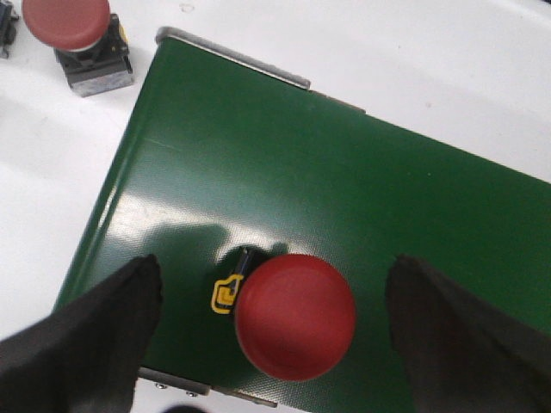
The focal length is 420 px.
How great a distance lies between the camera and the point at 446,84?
312mm

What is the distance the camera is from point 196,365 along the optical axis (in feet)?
0.634

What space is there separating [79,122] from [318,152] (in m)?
0.154

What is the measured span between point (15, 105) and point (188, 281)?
16.3 centimetres

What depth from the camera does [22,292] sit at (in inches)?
9.76

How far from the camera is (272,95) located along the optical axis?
0.707 ft

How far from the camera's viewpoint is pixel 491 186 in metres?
0.230

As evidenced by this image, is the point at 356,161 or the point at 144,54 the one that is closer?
the point at 356,161

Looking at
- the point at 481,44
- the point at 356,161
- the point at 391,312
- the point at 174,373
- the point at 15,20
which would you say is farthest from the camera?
the point at 481,44

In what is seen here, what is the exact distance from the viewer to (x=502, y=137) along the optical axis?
1.035 feet

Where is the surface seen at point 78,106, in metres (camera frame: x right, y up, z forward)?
(-0.124, 0.051, 0.266)

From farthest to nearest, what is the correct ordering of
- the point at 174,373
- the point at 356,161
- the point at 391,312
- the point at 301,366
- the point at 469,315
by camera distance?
the point at 356,161, the point at 174,373, the point at 301,366, the point at 391,312, the point at 469,315

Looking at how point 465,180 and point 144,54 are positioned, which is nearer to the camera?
point 465,180

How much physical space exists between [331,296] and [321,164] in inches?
3.13

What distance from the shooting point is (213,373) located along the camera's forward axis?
0.194 meters

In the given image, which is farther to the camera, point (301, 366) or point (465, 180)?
point (465, 180)

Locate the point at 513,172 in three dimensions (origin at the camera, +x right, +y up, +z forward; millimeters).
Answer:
(130, 8, 233)

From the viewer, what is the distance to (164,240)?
0.651ft

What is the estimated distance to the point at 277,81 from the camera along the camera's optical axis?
216 mm

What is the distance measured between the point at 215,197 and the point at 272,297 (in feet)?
0.228

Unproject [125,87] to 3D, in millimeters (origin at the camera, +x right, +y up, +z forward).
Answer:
(-97, 64, 273)

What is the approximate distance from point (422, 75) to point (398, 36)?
0.109ft

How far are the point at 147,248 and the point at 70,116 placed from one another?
0.121 metres
